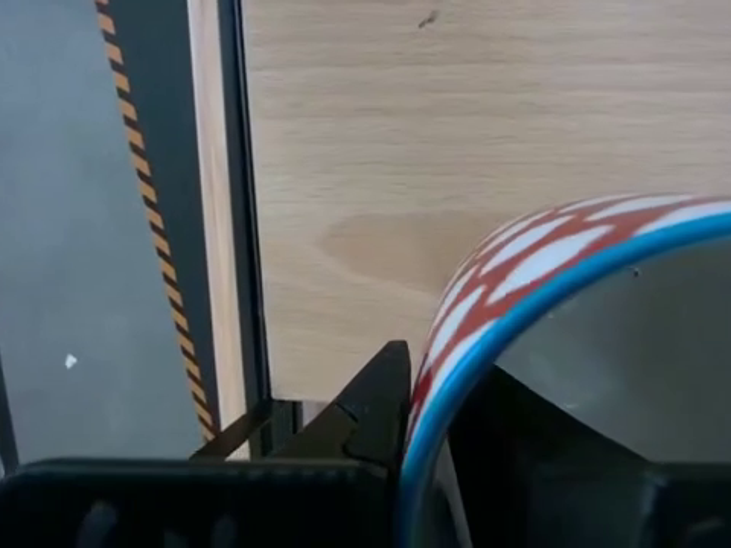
the surface at (224, 326) vs the surface at (259, 23) depth delta = 0.040 m
the surface at (410, 332) vs the surface at (632, 172) depth delta = 0.028 m
distance from camera to the surface at (585, 124) = 0.143 m
camera range to the surface at (716, 157) = 0.135 m
the surface at (599, 297) observed depth = 0.149 m
